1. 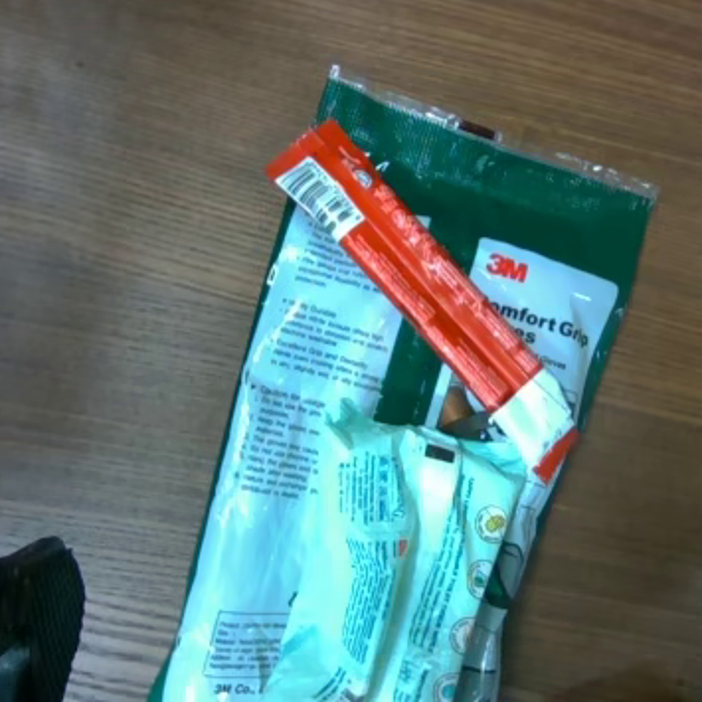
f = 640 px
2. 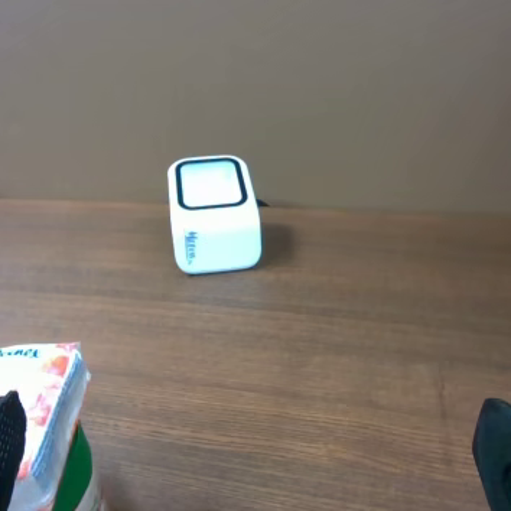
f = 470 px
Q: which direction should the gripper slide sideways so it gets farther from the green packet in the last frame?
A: right
